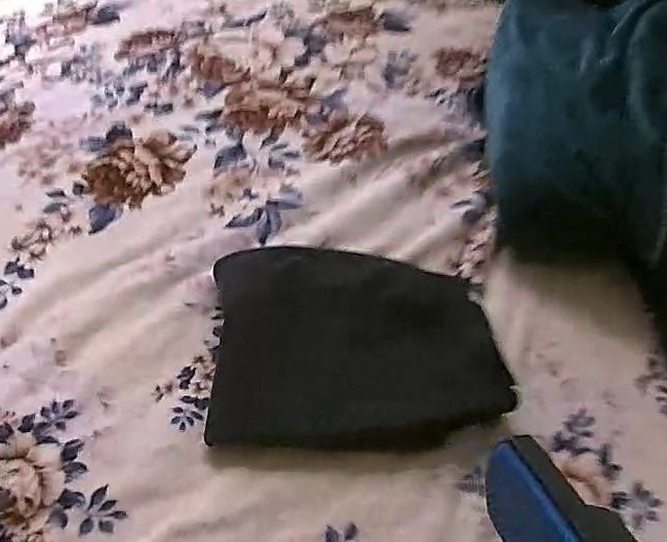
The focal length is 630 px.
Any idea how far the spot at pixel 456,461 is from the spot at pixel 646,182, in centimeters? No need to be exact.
I get 41 cm.
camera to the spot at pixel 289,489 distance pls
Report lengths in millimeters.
559 mm, roughly.
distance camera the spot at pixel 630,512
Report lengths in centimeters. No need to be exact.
The camera is 57 cm from the spot at pixel 630,512.
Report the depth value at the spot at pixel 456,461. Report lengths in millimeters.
About 594 mm from the camera.
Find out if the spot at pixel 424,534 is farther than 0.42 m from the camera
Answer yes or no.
Yes.
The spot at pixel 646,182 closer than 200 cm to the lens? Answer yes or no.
Yes.
